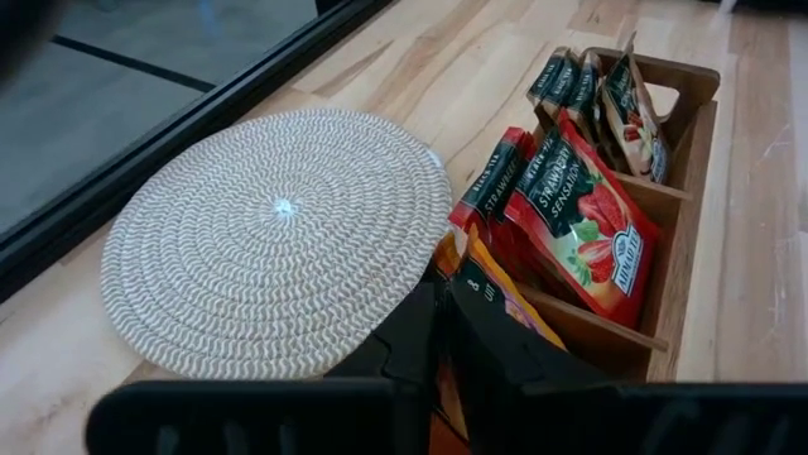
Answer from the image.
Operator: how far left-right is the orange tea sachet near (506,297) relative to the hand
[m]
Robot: 0.022 m right, approximately.
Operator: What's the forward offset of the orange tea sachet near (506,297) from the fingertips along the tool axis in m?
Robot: About 0.020 m.
